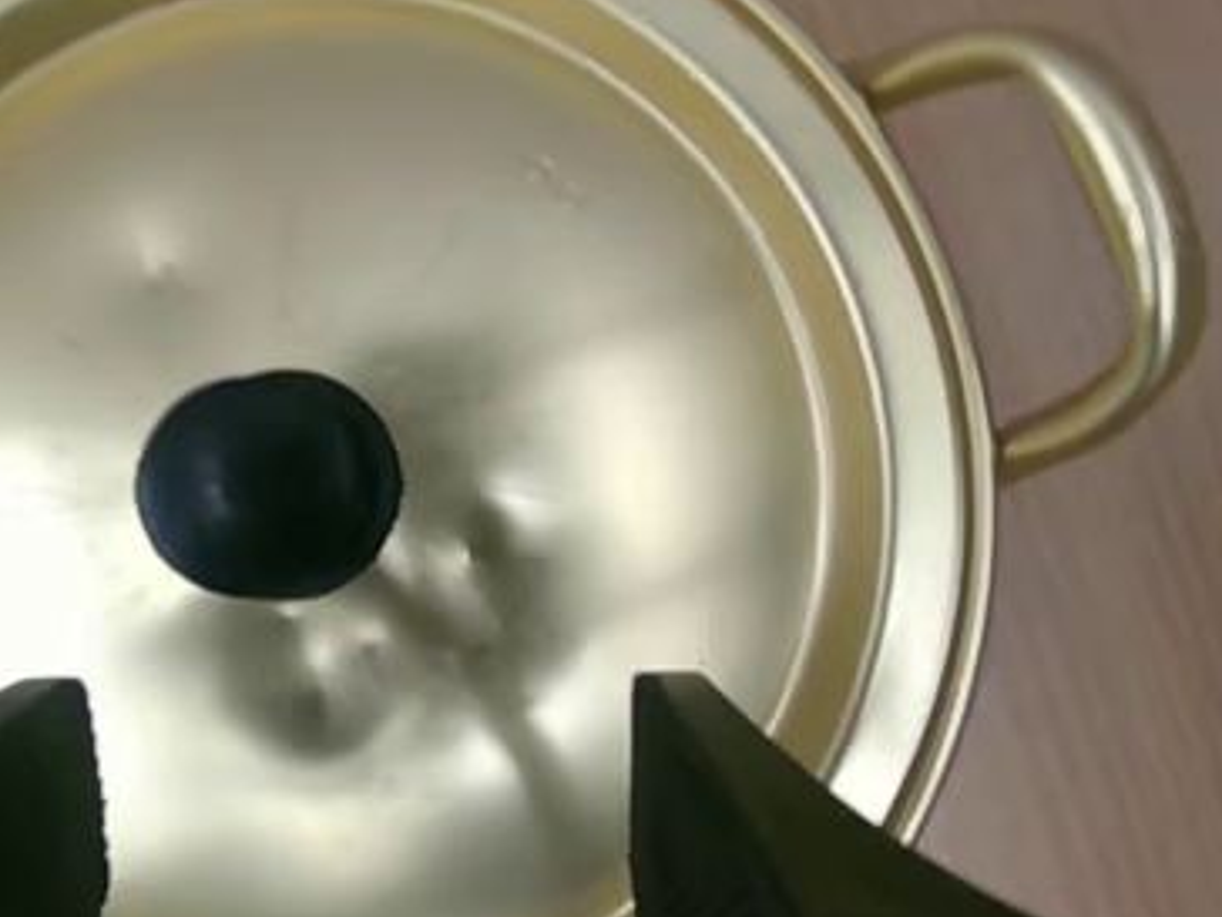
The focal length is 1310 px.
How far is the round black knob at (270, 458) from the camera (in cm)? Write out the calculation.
True size ≈ 2.4 cm
Edges: (270, 374), (270, 599)
Apparent size = 599 − 374 = 225 px
Distance from the camera = focal length × true size / apparent size = 1310 × 2.4 / 225 = 14.0 cm
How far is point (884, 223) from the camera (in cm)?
16.4
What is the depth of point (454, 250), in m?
0.168
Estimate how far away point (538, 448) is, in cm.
16.4
